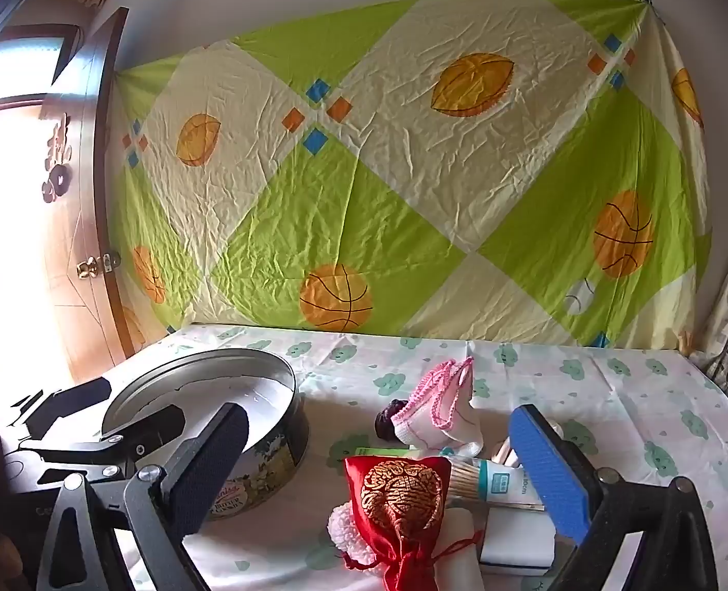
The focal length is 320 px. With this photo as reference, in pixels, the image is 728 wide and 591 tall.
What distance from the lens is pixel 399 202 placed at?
505mm

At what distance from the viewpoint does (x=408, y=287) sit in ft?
1.831

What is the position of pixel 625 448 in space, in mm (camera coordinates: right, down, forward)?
(300, 171, 238)

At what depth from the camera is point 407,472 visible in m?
0.204

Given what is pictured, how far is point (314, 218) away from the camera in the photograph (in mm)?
553

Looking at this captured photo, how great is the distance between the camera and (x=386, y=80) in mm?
445

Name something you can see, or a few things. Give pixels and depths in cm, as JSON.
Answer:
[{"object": "pink-trimmed knit sock", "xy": [441, 414], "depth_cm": 27.1}, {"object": "white block", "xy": [519, 542], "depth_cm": 15.7}, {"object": "white folded cloth", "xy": [464, 553], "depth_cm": 15.9}, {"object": "wrapper", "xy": [483, 481], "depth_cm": 20.8}, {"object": "red pouch", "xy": [405, 506], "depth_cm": 17.8}, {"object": "tabletop", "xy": [632, 388], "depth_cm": 33.8}]

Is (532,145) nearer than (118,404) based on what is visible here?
No

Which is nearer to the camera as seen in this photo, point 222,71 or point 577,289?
point 577,289

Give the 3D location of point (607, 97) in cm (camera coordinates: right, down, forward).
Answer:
(40.6, -35.0, 33.7)

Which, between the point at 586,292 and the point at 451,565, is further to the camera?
the point at 586,292

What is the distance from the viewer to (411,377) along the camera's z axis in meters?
0.467

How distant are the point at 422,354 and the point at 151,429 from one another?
463mm

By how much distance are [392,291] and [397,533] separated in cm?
43.6

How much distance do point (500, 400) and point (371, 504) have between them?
0.264m

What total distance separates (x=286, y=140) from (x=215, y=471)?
56.8 cm

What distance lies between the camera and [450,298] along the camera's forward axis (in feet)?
1.815

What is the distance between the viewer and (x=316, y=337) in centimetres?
63.1
